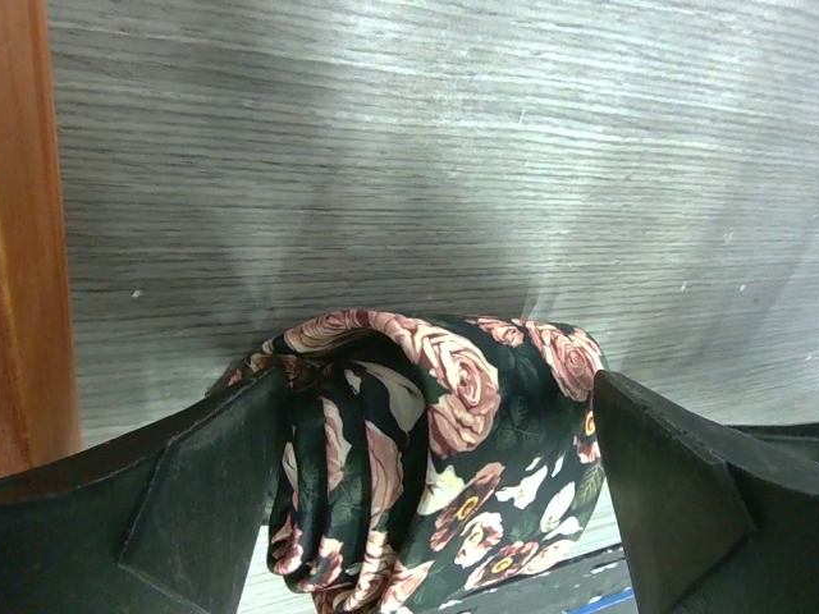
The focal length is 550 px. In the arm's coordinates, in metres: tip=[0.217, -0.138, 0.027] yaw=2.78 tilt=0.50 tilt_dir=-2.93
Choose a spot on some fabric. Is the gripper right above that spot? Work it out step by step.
Fabric: pixel (444, 479)
Going straight down, the gripper lands at: (437, 376)
Gap right in the image ≈ -0.013 m
Gap up in the image ≈ 0.003 m
Image right, in the arm's axes = (cos(yaw), sin(yaw)) = (cos(2.78), sin(2.78)) = (-0.935, 0.354)
Image up, in the arm's axes = (-sin(yaw), cos(yaw)) = (-0.354, -0.935)
Move = gap right × image right + gap up × image up = -0.013 × (-0.935, 0.354) + 0.003 × (-0.354, -0.935) = (0.011, -0.007) m
Target = tip + move = (0.217, -0.138) + (0.011, -0.007) = (0.228, -0.145) m
Distance to move = √(0.011² + (-0.007)²) = 0.013 m
Lined up (within 0.02 m)? 0.013 < 0.02, so yes
